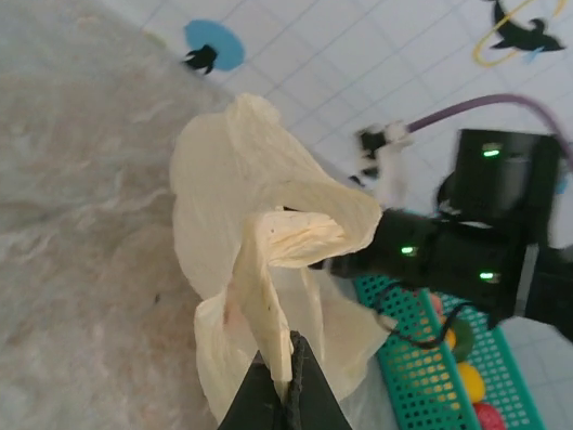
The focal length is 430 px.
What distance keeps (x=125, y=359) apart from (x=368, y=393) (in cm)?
31.7

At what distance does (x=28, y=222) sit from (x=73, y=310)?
0.228 feet

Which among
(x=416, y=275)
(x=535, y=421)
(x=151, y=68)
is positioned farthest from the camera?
(x=535, y=421)

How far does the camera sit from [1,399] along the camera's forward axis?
23.5cm

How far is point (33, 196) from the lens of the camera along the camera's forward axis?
11.95 inches

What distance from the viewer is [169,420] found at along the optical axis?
1.000ft

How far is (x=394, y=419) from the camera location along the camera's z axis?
1.717 feet

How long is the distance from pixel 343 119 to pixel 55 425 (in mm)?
579

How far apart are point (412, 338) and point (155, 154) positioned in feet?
1.18

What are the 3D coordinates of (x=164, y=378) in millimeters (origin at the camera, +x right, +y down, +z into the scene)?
(-92, 123, 317)

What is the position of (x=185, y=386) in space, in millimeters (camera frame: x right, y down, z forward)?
(-78, 133, 328)

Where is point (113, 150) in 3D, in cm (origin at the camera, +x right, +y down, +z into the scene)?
(-15.8, -5.9, 38.1)

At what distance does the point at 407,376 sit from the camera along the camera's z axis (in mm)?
512

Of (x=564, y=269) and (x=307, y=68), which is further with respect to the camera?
(x=307, y=68)

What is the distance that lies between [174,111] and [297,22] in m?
0.20

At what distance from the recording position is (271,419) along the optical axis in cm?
6.2

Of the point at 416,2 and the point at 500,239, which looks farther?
the point at 416,2

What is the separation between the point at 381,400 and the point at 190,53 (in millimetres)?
509

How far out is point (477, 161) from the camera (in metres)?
0.29

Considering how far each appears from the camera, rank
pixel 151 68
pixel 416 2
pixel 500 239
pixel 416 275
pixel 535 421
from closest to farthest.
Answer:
1. pixel 500 239
2. pixel 416 275
3. pixel 151 68
4. pixel 416 2
5. pixel 535 421

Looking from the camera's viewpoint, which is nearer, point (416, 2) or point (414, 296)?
point (414, 296)

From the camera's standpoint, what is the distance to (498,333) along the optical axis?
25.86 inches

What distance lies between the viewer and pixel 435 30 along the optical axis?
1.906 ft
